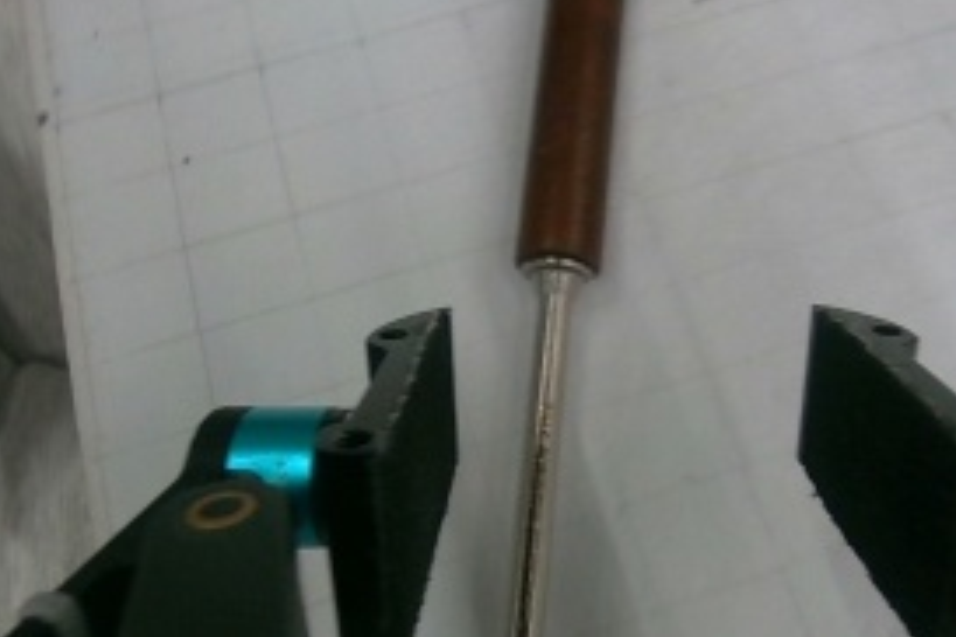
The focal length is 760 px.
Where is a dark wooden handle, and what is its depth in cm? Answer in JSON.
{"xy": [562, 232], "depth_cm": 14.3}
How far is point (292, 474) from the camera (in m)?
0.08
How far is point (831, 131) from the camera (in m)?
0.17
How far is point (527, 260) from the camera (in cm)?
14.5
